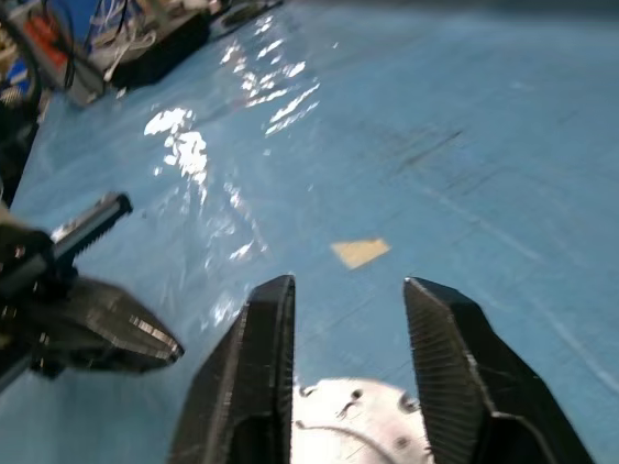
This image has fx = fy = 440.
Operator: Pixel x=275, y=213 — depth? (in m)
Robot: Roughly 0.307 metres from the viewpoint.
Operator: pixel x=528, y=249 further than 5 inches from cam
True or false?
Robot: True.
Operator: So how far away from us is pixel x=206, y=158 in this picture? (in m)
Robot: Approximately 0.424 metres.
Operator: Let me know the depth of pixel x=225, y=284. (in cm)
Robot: Its depth is about 26.8 centimetres.
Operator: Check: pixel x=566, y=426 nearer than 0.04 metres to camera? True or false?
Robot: False.
